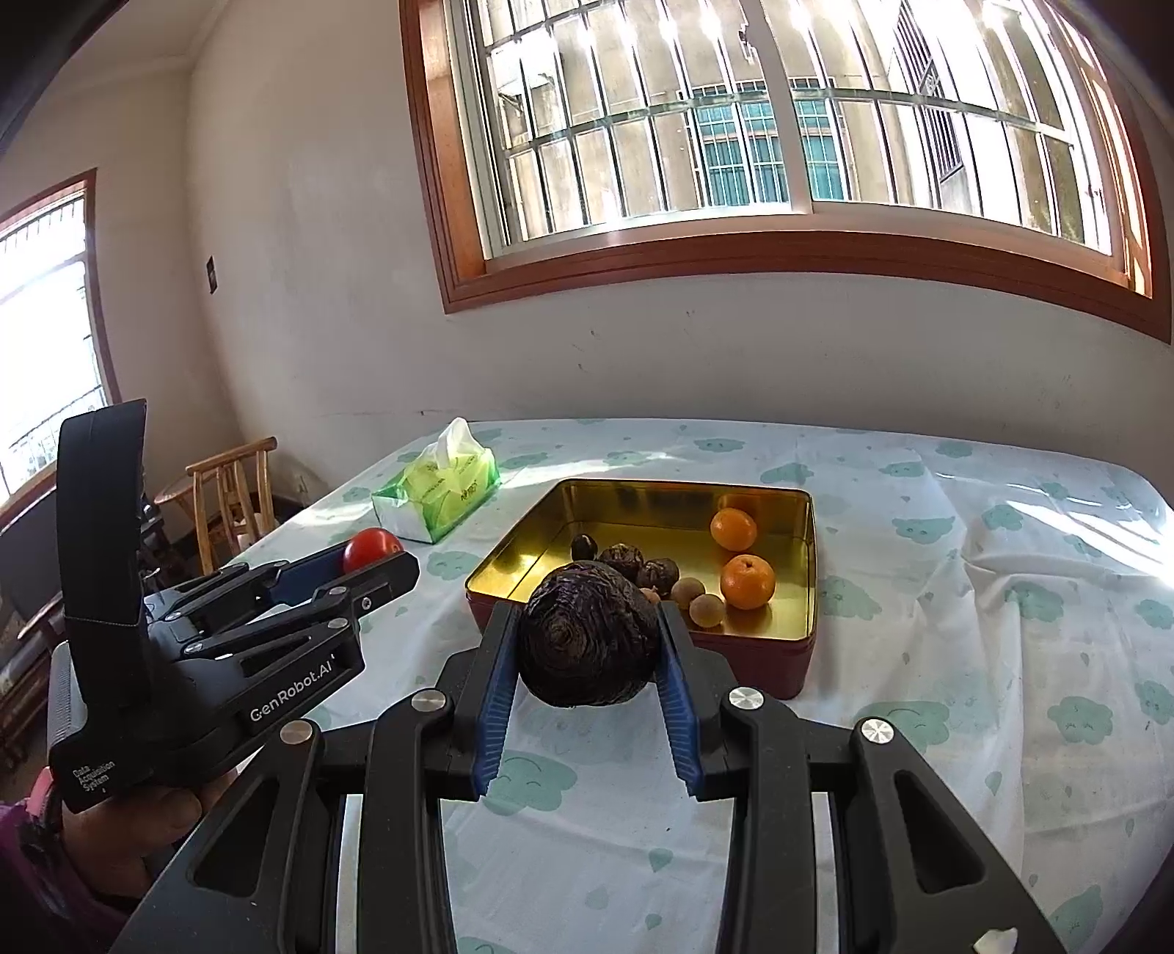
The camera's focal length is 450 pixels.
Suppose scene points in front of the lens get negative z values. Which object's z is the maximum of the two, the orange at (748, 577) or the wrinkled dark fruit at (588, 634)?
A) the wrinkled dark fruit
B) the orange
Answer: A
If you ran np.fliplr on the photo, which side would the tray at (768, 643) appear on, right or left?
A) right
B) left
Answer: B
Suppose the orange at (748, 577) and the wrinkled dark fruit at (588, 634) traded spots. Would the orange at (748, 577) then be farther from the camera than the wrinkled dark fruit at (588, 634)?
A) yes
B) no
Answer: B
